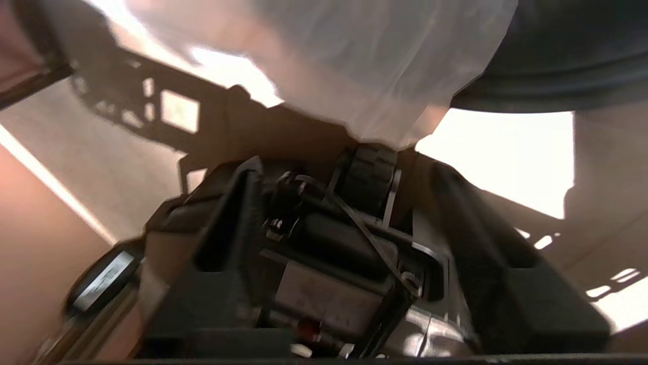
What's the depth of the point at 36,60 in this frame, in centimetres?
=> 49.9 centimetres.
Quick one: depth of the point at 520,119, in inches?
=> 16.1 inches.
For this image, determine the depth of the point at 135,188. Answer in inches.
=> 28.4 inches.
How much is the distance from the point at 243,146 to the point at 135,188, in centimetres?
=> 35.2 centimetres.
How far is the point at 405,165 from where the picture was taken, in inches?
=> 19.1 inches.
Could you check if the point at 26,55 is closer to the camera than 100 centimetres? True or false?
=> True.
